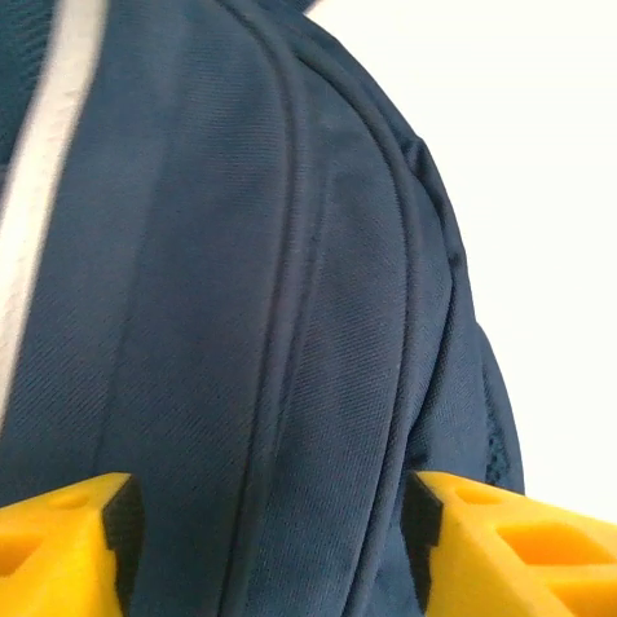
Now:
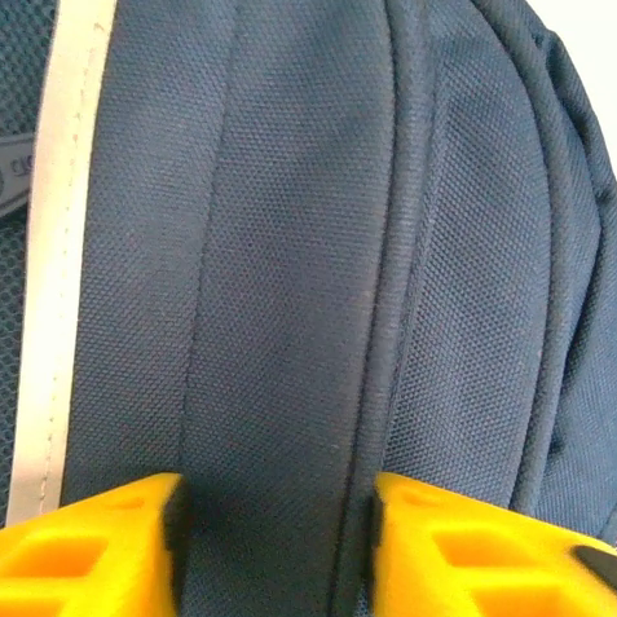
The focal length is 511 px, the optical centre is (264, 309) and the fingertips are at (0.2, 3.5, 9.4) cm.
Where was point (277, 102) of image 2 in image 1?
[203, 159]
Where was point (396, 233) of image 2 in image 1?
[288, 258]
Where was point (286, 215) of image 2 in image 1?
[203, 241]
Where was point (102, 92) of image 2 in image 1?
[67, 141]
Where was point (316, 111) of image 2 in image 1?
[231, 168]
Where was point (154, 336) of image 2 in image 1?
[88, 335]
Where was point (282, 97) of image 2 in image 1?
[207, 156]
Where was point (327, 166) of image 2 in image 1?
[237, 206]
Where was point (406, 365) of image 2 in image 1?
[297, 373]
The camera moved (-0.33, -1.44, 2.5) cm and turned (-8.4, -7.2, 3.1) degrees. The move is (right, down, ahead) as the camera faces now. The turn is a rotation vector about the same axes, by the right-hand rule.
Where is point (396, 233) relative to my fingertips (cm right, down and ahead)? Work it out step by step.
In image 1: (288, 258)
Lens distortion: small
With the camera's turn undone = (288, 258) rotated by (8.4, 7.2, -3.1) degrees = (350, 176)
Parallax in y = 176 − 233 = -57 px
Pixels from centre = 176 − 309 = -133 px
Depth = (focal length × move down − pixels from centre × move ahead) ÷ parallax = (511 × (-1.44) − (-133) × 2.5) ÷ (-57) = (-735.84 − (-332.5)) ÷ (-57) = -403.34 ÷ (-57) = 7.1 cm
Right of the camera = (x − centre x) × depth ÷ focal length = (396 − 264) × 7.1 ÷ 511 = 1.8 cm
Down from the camera = (y − centre y) × depth ÷ focal length = (233 − 309) × 7.1 ÷ 511 = -1.1 cm
From the fingertips = (right, down, depth) − fingertips = (1.8, -1.1, 7.1) − (0.2, 3.5, 9.4) = (1.6, -4.6, -2.3) cm
Is that point where the fingertips would close? no
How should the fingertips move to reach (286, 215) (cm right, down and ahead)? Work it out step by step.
In image 1: (203, 241)
Lens distortion: small
With the camera's turn undone = (203, 241) rotated by (8.4, 7.2, -3.1) degrees = (261, 165)
Parallax in y = 165 − 215 = -50 px
Pixels from centre = 165 − 309 = -144 px
Depth = (focal length × move down − pixels from centre × move ahead) ÷ parallax = (511 × (-1.44) − (-144) × 2.5) ÷ (-50) = (-735.84 − (-360)) ÷ (-50) = -375.84 ÷ (-50) = 7.5 cm
Right of the camera = (x − centre x) × depth ÷ focal length = (286 − 264) × 7.5 ÷ 511 = 0.3 cm
Down from the camera = (y − centre y) × depth ÷ focal length = (215 − 309) × 7.5 ÷ 511 = -1.4 cm
From the fingertips = (right, down, depth) − fingertips = (0.3, -1.4, 7.5) − (0.2, 3.5, 9.4) = (0.1, -4.9, -1.9) cm
Is that point where the fingertips would close? no
